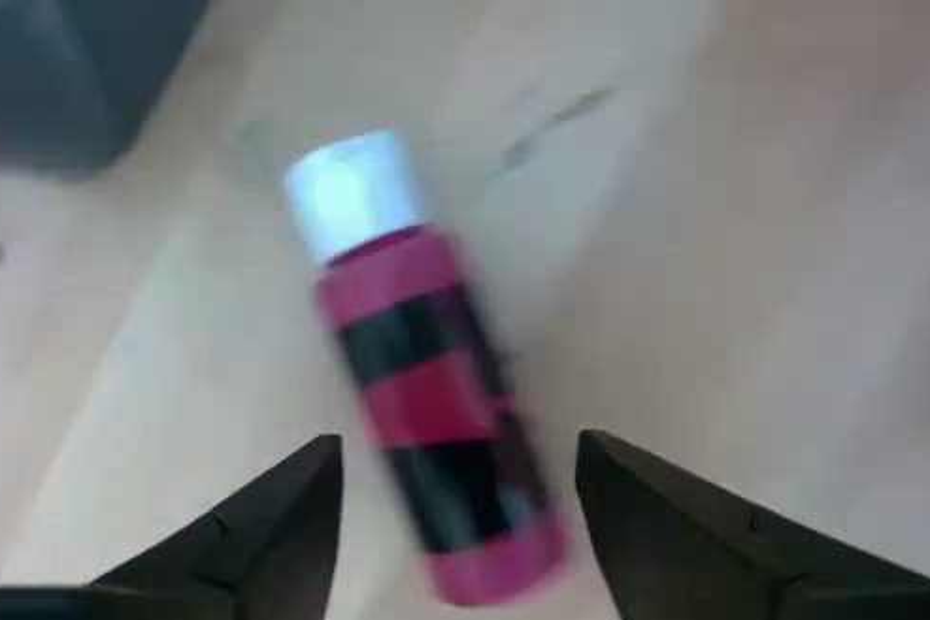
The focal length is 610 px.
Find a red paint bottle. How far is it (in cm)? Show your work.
Pixel: (423, 407)
Edge pixels: (334, 141), (516, 596)
Span in pixels = √((516 - 334)² + (596 - 141)²) = 490 px
Real span ≈ 10.8 cm
Distance from the camera = focal length · real span / span in pixels = 610 · 10.8 / 490 = 13.4 cm
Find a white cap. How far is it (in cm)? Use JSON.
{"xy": [353, 189], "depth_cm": 13.5}
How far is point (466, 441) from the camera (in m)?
0.133
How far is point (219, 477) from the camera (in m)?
0.166
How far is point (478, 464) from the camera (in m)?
0.133
